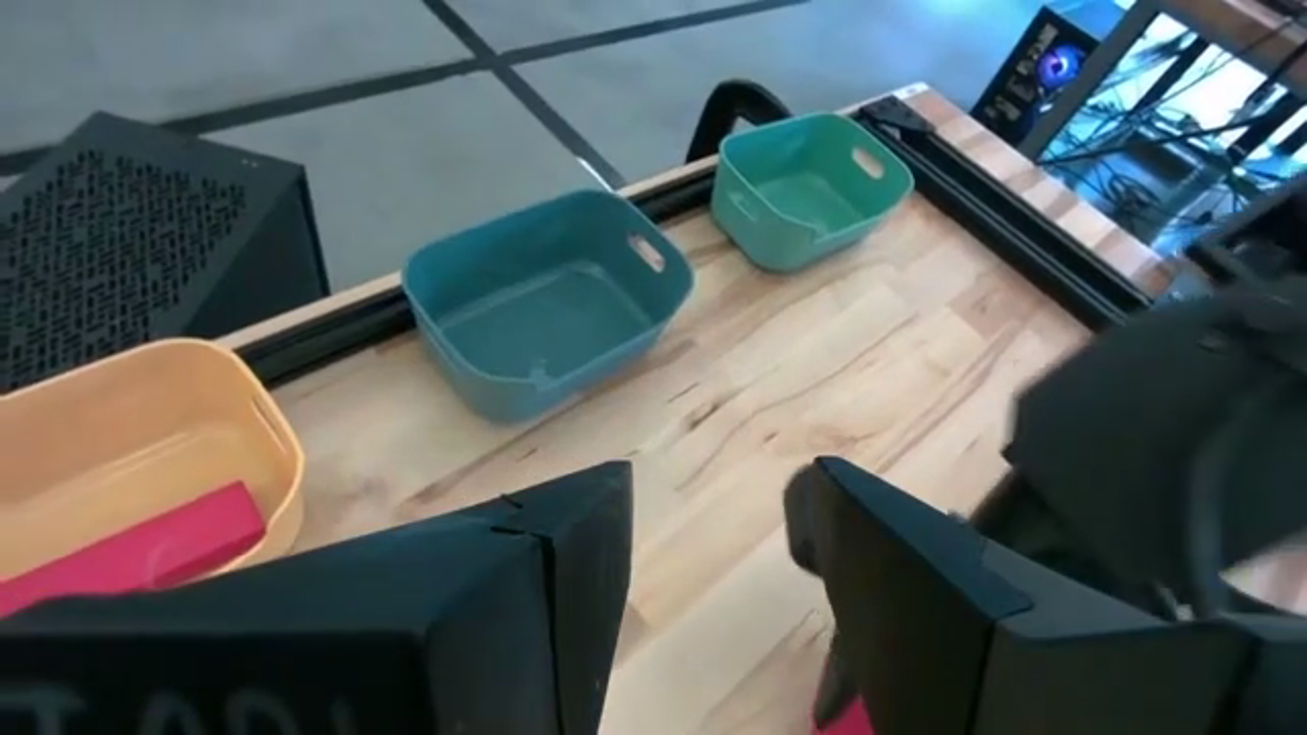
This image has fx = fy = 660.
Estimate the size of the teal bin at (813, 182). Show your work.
Actual size ≈ 11.8 cm
Edges: (751, 131), (855, 241)
Size in pixels = sqrt((855 - 751)^2 + (241 - 131)^2) = 151 px
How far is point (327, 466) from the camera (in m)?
0.341
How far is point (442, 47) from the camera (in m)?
2.046
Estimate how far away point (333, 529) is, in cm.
32.3
